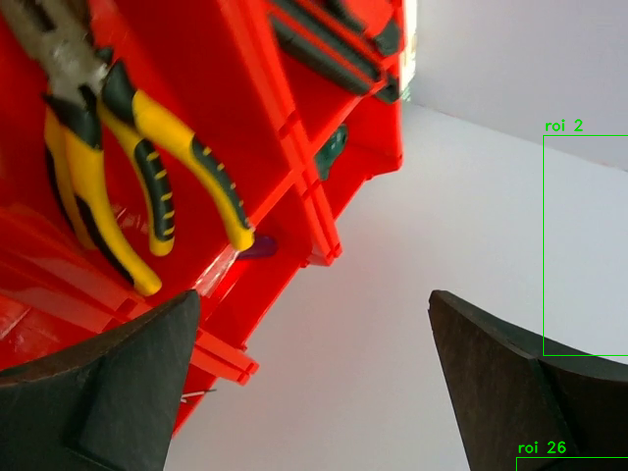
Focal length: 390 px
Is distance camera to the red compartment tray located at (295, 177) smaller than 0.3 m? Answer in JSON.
{"answer": true}
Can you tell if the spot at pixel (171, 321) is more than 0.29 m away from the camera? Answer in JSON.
{"answer": false}
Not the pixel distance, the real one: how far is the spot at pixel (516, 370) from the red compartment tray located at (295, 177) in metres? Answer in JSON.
{"answer_m": 0.167}
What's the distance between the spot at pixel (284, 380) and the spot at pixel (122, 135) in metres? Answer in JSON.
{"answer_m": 0.305}
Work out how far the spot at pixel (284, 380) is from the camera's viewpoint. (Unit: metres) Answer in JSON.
{"answer_m": 0.401}
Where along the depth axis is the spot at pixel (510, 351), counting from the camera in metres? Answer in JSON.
{"answer_m": 0.086}
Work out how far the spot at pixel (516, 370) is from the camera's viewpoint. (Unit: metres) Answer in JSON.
{"answer_m": 0.085}
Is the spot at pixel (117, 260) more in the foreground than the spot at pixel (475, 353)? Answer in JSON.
{"answer": false}
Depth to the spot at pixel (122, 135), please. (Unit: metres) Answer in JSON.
{"answer_m": 0.173}
